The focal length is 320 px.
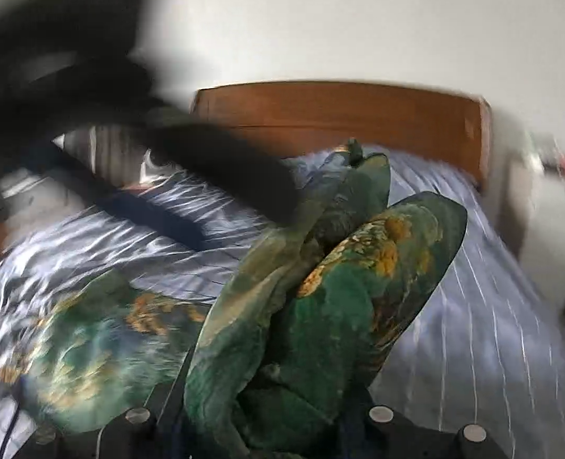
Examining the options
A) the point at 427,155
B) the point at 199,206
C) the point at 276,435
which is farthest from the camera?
the point at 427,155

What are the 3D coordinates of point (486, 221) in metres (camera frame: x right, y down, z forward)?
(0.782, -0.052, 1.057)

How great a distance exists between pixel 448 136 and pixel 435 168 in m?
0.31

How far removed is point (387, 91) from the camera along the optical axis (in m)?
1.65

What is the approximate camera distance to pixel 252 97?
187.8 centimetres

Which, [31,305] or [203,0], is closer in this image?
[31,305]

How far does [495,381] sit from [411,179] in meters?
1.15

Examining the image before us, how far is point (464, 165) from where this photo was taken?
5.232 ft

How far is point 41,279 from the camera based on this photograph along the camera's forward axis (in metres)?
0.55

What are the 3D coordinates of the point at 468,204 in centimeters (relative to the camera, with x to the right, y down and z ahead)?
(77.6, -12.1, 118.2)

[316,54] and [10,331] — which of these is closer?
[10,331]

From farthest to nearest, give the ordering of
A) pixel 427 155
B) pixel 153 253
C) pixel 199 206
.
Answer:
pixel 427 155
pixel 199 206
pixel 153 253

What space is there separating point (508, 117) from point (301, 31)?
1366mm

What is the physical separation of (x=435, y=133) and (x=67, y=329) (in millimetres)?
1841

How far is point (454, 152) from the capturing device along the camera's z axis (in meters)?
1.60

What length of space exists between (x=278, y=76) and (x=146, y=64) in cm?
205.0

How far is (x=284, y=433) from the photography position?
8.2 centimetres

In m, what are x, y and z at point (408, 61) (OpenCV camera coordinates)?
(0.760, -1.014, 1.632)

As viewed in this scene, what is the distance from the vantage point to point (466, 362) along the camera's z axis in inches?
15.34

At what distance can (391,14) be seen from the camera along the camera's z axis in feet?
5.12

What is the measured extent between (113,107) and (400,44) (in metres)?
2.04

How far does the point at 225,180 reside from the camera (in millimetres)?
79
